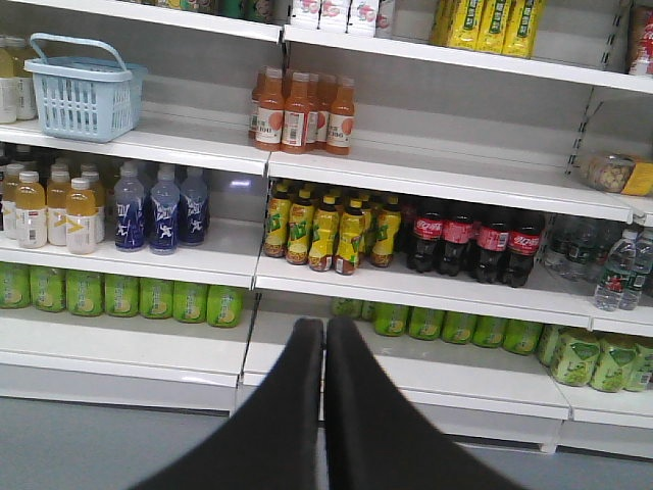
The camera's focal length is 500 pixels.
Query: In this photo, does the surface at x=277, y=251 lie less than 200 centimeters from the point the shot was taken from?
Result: yes
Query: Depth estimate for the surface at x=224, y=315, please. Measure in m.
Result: 1.475 meters from the camera.
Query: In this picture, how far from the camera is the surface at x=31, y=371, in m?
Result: It's about 1.302 meters away.
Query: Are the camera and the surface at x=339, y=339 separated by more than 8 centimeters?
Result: yes
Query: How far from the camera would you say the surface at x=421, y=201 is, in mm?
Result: 1431 millimeters from the camera.
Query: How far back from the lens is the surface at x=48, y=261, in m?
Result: I'd estimate 1.242 meters.
